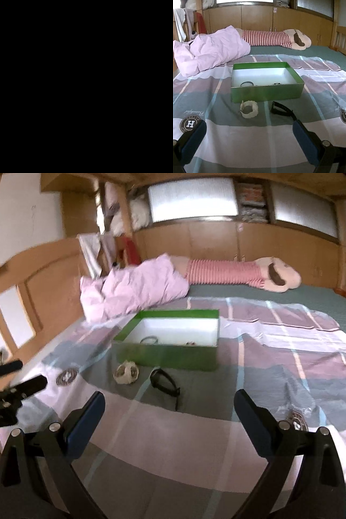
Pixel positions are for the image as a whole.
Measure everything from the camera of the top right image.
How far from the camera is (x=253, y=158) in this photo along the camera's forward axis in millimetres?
226

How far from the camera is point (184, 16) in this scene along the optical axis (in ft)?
1.775

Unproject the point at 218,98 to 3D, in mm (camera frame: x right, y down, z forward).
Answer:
(-159, 47, 400)

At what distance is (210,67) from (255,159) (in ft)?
1.792

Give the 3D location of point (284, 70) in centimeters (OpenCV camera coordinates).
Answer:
(13.4, -8.3, 56.1)

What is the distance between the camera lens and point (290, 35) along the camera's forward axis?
105.7 cm

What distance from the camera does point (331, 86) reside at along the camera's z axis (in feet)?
1.668

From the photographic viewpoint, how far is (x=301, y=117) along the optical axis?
344 mm

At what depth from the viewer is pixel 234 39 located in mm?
722

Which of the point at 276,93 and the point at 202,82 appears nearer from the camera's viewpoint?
the point at 276,93

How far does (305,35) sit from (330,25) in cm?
73.9

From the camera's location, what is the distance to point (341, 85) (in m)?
0.518

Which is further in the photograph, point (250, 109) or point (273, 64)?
point (273, 64)

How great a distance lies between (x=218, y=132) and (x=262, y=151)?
0.136 meters

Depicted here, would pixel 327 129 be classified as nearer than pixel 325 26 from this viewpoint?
Yes

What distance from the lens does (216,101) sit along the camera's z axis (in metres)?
0.386

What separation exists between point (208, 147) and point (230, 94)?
23.4 centimetres
